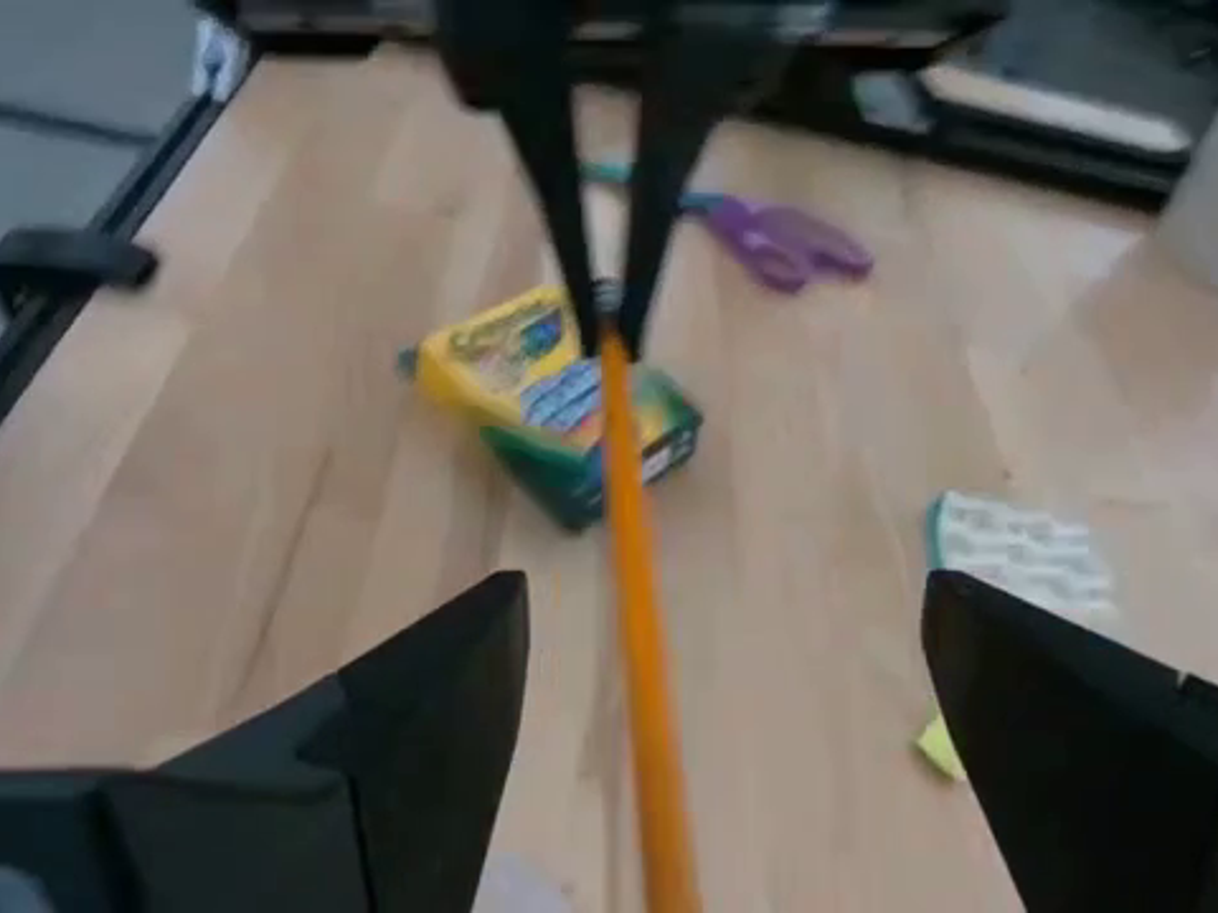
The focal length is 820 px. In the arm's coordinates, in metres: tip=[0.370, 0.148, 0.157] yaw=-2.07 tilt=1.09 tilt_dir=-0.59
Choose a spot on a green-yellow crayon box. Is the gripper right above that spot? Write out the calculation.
Green-yellow crayon box: pixel (554, 404)
Going straight down, the gripper lands at: (570, 907)
Error right in the image ≈ -0.022 m
Error up in the image ≈ 0.172 m
Image right, in the arm's axes = (cos(yaw), sin(yaw)) = (cos(-2.07), sin(-2.07)) = (-0.479, -0.878)
Image up, in the arm's axes = (-sin(yaw), cos(yaw)) = (0.878, -0.479)
Move = error right * image right + error up * image up = -0.022 * (-0.479, -0.878) + 0.172 * (0.878, -0.479) = (0.162, -0.063) m
New position = tip + move = (0.370, 0.148) + (0.162, -0.063) = (0.532, 0.085) m
Length of the move = sqrt(0.162^2 + (-0.063)^2) = 0.174 m
Lined up (within 0.02 m)? 0.174 >= 0.02, so no
